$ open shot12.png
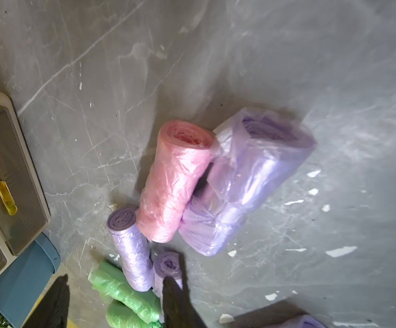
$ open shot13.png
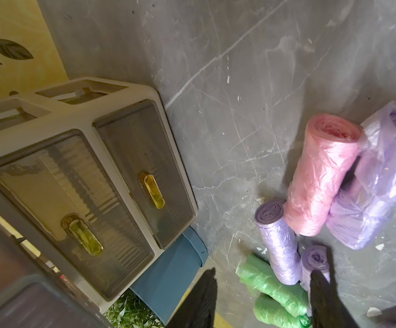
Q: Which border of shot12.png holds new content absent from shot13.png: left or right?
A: Right
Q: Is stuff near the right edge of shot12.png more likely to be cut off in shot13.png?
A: Yes
